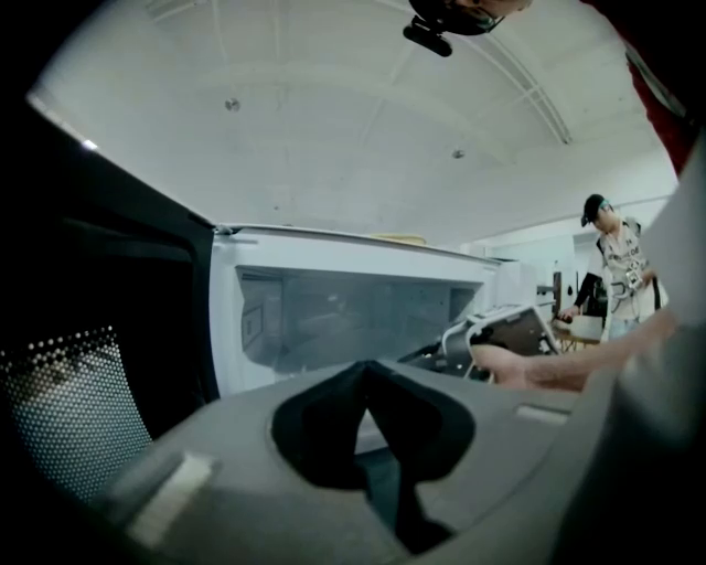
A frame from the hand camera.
depth of the surface at column 349, row 202
Measure in m. 4.65 meters
Compute the depth of the surface at column 317, row 189 in camera coordinates. Measure in m. 4.05 meters
Need depth of the surface at column 350, row 156 from the camera. Measure in m. 3.06 meters
